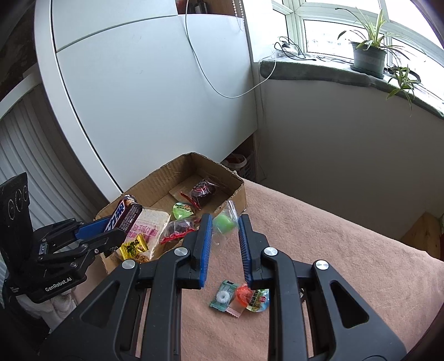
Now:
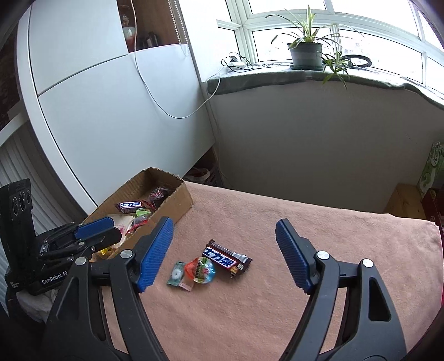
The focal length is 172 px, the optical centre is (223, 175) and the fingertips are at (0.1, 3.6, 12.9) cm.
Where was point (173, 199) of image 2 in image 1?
[230, 202]
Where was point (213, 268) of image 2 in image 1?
[269, 295]
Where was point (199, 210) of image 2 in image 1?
[253, 217]
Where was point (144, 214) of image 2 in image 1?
[186, 215]
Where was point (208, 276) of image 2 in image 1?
[264, 304]
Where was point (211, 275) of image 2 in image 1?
[266, 304]
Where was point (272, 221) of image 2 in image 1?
[334, 244]
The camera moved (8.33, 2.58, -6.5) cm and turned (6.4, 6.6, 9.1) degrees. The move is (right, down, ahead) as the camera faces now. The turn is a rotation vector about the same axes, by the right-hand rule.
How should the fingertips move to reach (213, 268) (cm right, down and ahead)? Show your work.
Match in image 1: (269, 295)
Lens distortion: too large to triangulate
Depth ≈ 23.2 cm
Right of the camera ≈ -1.5 cm
Down from the camera ≈ 14.0 cm
From the fingertips = (right, down, depth) − fingertips = (-1.5, 14.0, 23.2) − (0.1, 3.6, 12.9) = (-1.6, 10.4, 10.3) cm
Between the fingers? no
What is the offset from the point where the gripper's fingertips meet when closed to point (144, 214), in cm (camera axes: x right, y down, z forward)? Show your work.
Match in image 1: (186, 215)
Lens distortion: small
Corrected for the turn = (186, 215) rotated by (-6.4, -6.6, -9.1) degrees = (172, 245)
Disparity in y = 245 − 214 = 31 px
Pixels from centre = 245 − 175 = 70 px
Depth = (focal length × move down − pixels from centre × move ahead) ÷ disparity = (172 × 2.58 − 70 × (-6.5)) ÷ 31 = (443.76 − (-455)) ÷ 31 = 898.76 ÷ 31 = 29.0 cm
Right of the camera ≈ -14.6 cm
Down from the camera ≈ 7.2 cm
From the fingertips = (right, down, depth) − fingertips = (-14.6, 7.2, 29.0) − (0.1, 3.6, 12.9) = (-14.7, 3.6, 16.1) cm
Between the fingers? no
